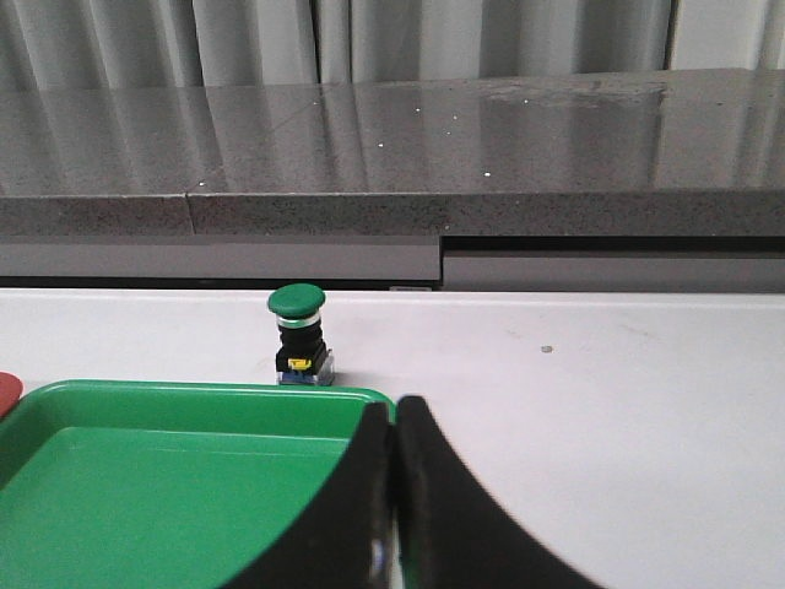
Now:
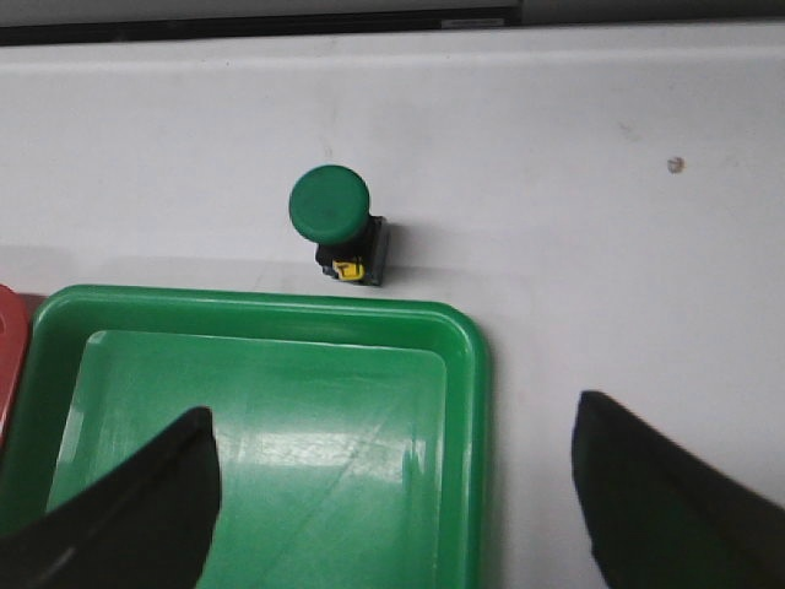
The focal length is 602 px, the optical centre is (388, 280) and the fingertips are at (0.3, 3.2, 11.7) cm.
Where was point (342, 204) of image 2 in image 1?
[305, 298]
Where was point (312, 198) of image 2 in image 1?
[285, 293]
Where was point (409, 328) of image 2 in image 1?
[337, 410]
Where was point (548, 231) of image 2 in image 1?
[455, 377]
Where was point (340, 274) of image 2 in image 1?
[292, 365]
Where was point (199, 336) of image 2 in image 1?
[156, 431]
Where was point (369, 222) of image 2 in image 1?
[321, 341]
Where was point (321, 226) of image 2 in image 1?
[288, 304]
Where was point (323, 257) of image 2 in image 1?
[282, 355]
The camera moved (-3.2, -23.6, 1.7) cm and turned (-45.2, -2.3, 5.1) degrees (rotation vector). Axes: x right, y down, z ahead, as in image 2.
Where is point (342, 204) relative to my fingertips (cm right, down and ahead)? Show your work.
In image 1: (305, 298)
Lens distortion: small
Corrected for the turn = (305, 298) rotated by (45.2, 2.3, -5.1) degrees = (280, -277)
Disparity in y = -277 − 204 = -481 px
Pixels from centre = -277 − 280 = -557 px
Depth = (focal length × move down − pixels from centre × move ahead) / disparity = (602 × (-23.6) − (-557) × 1.7) / (-481) = (-14207.2 − (-946.9)) / (-481) = -13260.3 / (-481) = 27.6 cm
Right of the camera = (x − centre x) × depth / focal length = (342 − 388) × 27.6 / 602 = -2.1 cm
Down from the camera = (y − centre y) × depth / focal length = (204 − 280) × 27.6 / 602 = -3.5 cm
From the fingertips = (right, down, depth) − fingertips = (-2.1, -3.5, 27.6) − (0.3, 3.2, 11.7) = (-2.4, -6.7, 15.9) cm
If I closed now, would that point be between the fingertips? no
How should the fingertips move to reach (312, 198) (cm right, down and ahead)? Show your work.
In image 1: (285, 293)
Lens distortion: small
Corrected for the turn = (285, 293) rotated by (45.2, 2.3, -5.1) degrees = (252, -283)
Disparity in y = -283 − 198 = -481 px
Pixels from centre = -283 − 280 = -563 px
Depth = (focal length × move down − pixels from centre × move ahead) / disparity = (602 × (-23.6) − (-563) × 1.7) / (-481) = (-14207.2 − (-957.1)) / (-481) = -13250.1 / (-481) = 27.5 cm
Right of the camera = (x − centre x) × depth / focal length = (312 − 388) × 27.5 / 602 = -3.5 cm
Down from the camera = (y − centre y) × depth / focal length = (198 − 280) × 27.5 / 602 = -3.7 cm
From the fingertips = (right, down, depth) − fingertips = (-3.5, -3.7, 27.5) − (0.3, 3.2, 11.7) = (-3.8, -6.9, 15.8) cm
If I closed now, would that point be between the fingertips? no
